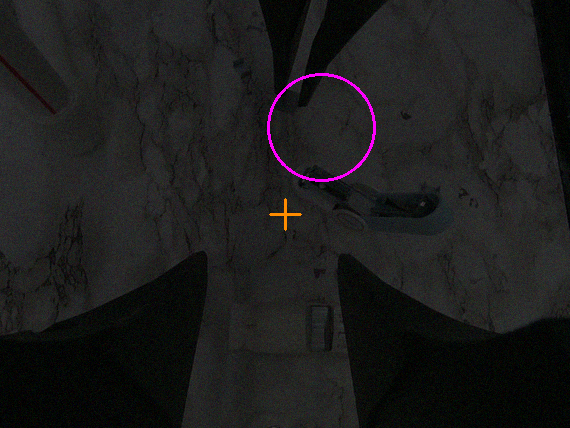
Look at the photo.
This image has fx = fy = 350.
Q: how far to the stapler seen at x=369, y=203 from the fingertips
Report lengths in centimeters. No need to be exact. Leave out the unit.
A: 12
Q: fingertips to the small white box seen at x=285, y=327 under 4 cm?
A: no
